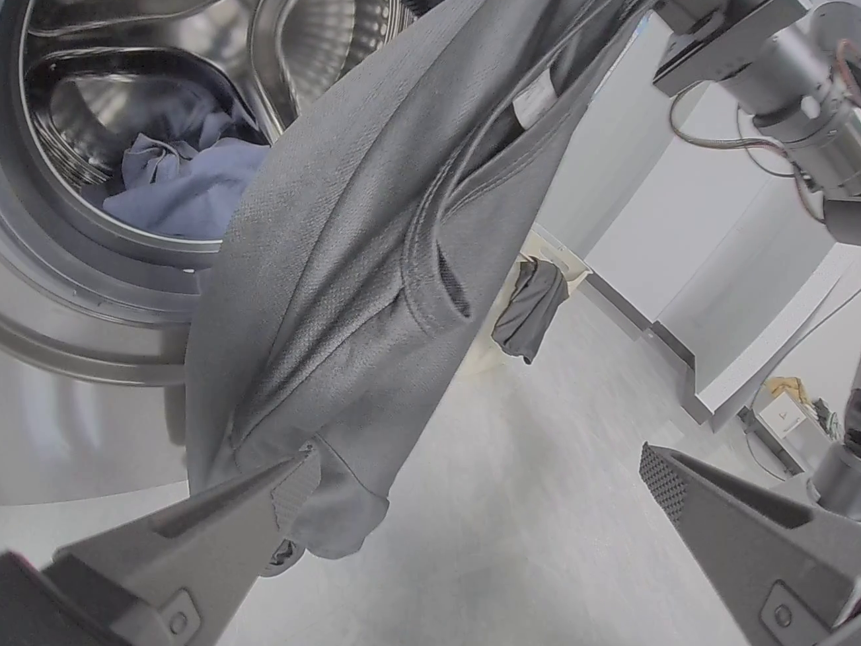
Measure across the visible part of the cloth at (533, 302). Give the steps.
True size ≈ 20.9 cm
Edge pixels: (510, 355), (552, 263)
Size in pixels = √((552 - 510)² + (355 - 263)²) = 101 px
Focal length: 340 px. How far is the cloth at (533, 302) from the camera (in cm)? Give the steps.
Distance = focal length · true size / size in pixels = 340 · 20.9 / 101 = 70.4 cm
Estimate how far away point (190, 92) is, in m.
0.318
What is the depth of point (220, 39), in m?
0.287
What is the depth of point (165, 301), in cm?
18.9
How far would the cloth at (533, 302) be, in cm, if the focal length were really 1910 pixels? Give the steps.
Distance = focal length · true size / size in pixels = 1910 · 20.9 / 101 = 395.2 cm
